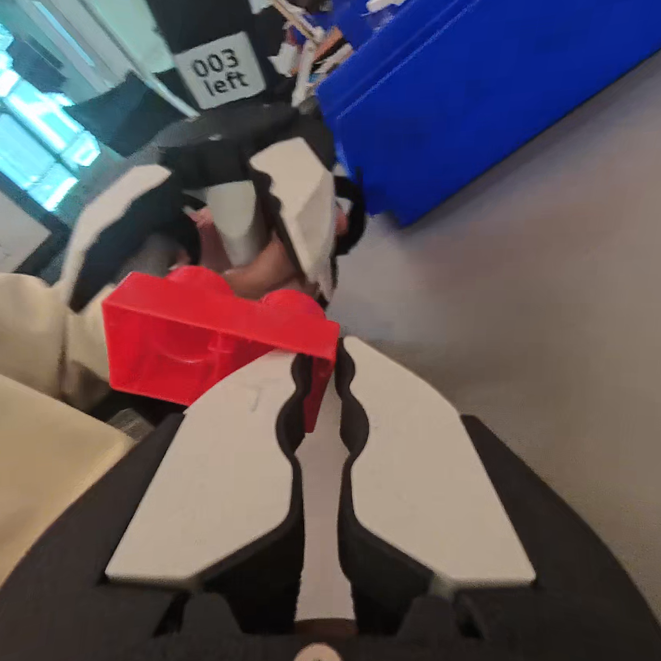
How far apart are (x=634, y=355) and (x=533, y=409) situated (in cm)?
4.3

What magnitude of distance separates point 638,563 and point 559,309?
122mm

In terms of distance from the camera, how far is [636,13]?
0.306 m

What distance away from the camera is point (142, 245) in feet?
0.621

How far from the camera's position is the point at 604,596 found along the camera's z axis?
0.190 ft

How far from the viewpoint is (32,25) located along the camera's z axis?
4.278 metres

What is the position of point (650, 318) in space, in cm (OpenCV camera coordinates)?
(13.3, -0.4, 18.3)

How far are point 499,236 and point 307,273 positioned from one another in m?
0.188

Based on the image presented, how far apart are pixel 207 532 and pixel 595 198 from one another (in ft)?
0.909

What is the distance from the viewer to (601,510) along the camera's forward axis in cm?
14.2

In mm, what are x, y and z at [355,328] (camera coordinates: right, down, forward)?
(18, 1, 314)

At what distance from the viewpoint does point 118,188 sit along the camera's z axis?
0.197 metres

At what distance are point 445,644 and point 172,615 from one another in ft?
0.120

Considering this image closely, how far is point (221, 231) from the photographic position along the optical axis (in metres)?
0.241

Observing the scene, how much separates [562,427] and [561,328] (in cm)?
5.5

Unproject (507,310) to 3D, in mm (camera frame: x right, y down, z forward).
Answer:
(95, -9, 235)

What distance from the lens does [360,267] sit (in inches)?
14.80

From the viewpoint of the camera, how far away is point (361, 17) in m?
1.335
